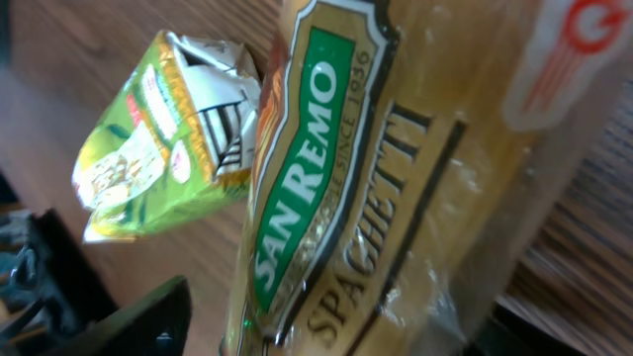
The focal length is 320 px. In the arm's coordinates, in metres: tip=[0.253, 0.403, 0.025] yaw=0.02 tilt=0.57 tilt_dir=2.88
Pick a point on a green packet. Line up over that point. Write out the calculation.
Green packet: at (163, 164)
Spot straight below the gripper: (312, 294)
Offset right in the picture: about -0.069 m
Offset up in the picture: about 0.030 m
Picture right, in the arm's axes = (cos(yaw), sin(yaw)) = (cos(0.02), sin(0.02)) = (1.000, 0.020)
Picture up, in the arm's axes = (-sin(yaw), cos(yaw)) = (-0.020, 1.000)
Move = offset right * picture right + offset up * picture up = -0.069 * (1.000, 0.020) + 0.030 * (-0.020, 1.000) = (-0.070, 0.029) m
Goal = tip + move = (0.253, 0.403) + (-0.070, 0.029) = (0.183, 0.432) m
Distance to move = sqrt((-0.070)^2 + 0.029^2) = 0.076 m
Lined up to begin with (within 0.02 m)? 0.076 >= 0.02, so no
